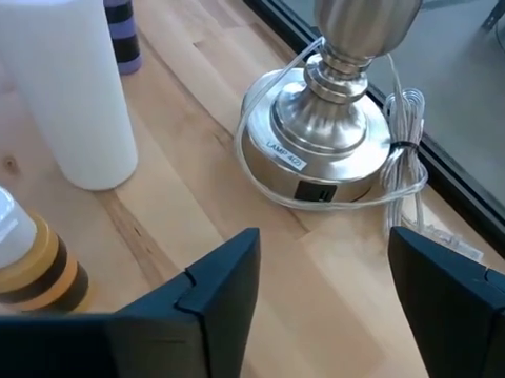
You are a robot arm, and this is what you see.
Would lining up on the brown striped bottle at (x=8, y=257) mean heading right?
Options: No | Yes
No

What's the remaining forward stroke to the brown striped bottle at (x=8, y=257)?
0.5 in.

